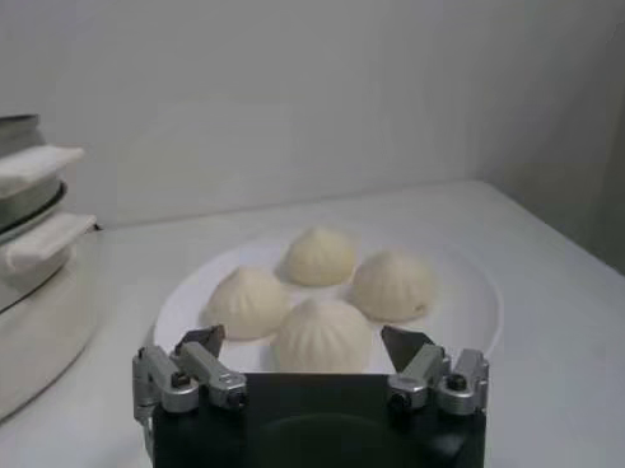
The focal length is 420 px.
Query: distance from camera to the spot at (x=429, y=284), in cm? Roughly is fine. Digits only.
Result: 42
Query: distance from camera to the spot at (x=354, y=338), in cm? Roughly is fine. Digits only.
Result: 33
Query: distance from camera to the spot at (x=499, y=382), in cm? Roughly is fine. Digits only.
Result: 34
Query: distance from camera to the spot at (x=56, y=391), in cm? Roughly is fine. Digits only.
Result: 36
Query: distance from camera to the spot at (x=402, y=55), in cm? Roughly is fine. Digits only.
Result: 61
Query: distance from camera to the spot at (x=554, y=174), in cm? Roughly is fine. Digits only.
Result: 71
